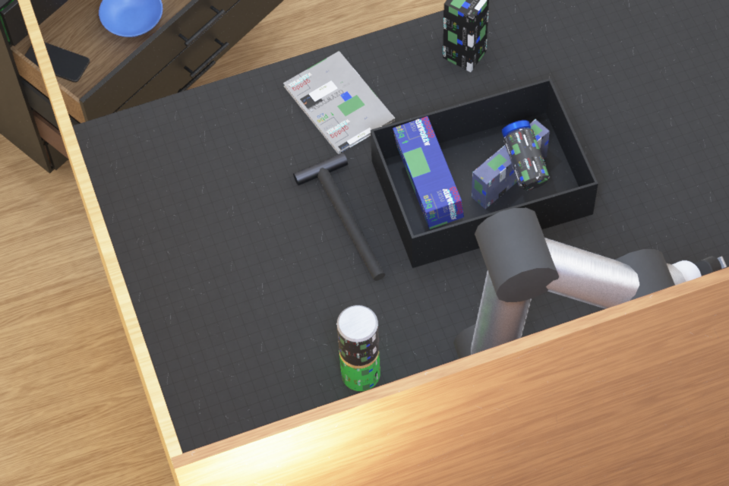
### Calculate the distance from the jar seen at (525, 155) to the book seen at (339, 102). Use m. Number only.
0.45

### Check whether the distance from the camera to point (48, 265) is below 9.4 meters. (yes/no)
Yes.

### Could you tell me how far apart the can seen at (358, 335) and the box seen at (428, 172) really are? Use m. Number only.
0.41

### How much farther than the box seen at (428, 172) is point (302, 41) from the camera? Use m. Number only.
1.22

